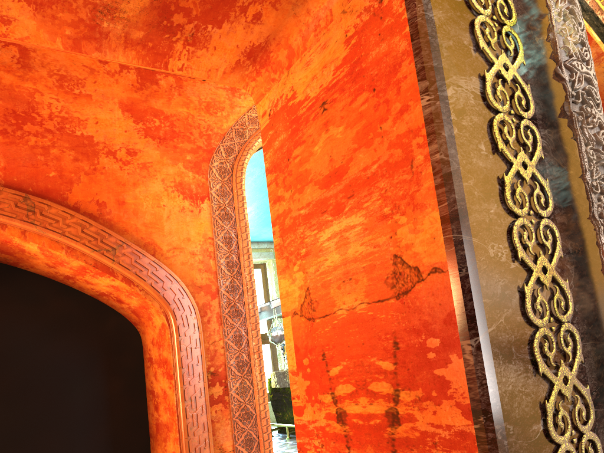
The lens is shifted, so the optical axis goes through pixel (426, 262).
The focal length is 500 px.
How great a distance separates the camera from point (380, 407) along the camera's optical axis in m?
1.65

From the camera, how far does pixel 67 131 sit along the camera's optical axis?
3.63 metres

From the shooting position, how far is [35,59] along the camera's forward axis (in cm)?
359

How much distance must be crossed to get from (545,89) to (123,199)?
333cm

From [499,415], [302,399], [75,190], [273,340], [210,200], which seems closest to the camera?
[499,415]

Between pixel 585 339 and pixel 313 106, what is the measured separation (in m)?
1.32

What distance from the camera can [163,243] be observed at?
3896 millimetres

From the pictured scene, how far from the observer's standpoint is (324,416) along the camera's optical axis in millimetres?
1923

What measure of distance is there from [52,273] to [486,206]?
392 centimetres

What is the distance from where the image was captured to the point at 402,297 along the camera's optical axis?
1.55 metres

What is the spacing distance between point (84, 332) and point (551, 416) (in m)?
4.13

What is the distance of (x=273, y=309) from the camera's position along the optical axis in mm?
9411

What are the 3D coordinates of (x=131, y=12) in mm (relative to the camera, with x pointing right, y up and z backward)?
(-1006, 850, -1709)

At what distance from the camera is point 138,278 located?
3.70 m

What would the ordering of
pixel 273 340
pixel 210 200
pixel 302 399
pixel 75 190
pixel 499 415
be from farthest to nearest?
pixel 273 340
pixel 210 200
pixel 75 190
pixel 302 399
pixel 499 415

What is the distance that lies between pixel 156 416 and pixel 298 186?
306 centimetres

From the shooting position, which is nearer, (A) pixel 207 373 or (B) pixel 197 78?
(B) pixel 197 78

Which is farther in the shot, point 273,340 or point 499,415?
point 273,340

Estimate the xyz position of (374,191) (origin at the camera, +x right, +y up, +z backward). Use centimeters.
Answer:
(-16, 23, -165)

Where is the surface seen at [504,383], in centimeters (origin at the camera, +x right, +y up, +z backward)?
(23, -33, -137)

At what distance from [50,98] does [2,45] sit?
428mm

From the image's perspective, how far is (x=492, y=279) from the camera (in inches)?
56.0

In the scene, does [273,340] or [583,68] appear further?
[273,340]
